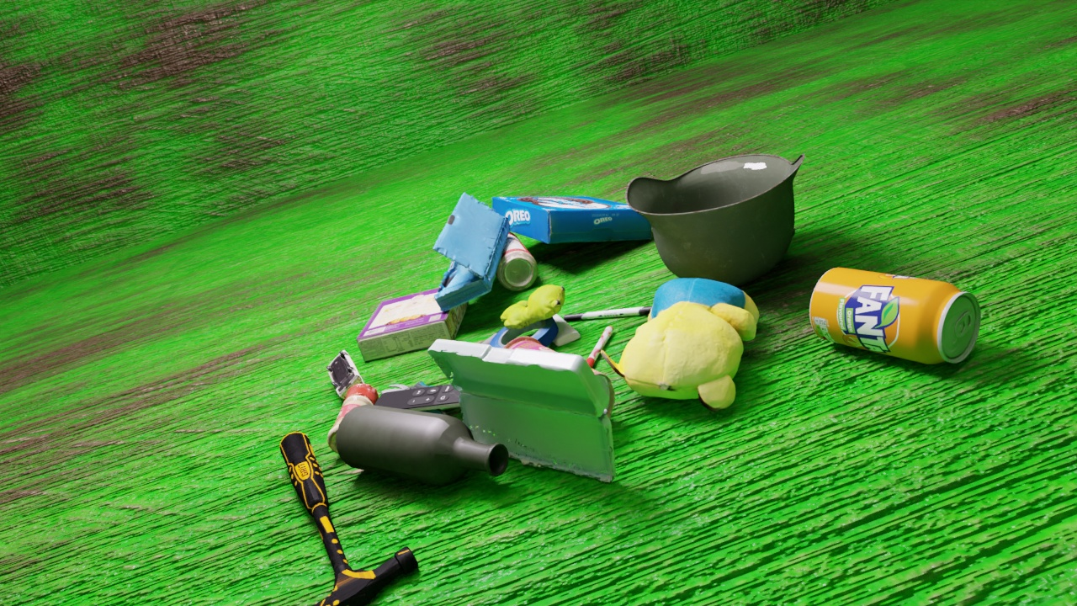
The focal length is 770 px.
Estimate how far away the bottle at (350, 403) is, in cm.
93.8
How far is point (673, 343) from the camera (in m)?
0.805
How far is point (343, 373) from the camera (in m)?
1.049
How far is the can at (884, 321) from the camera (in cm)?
76.5
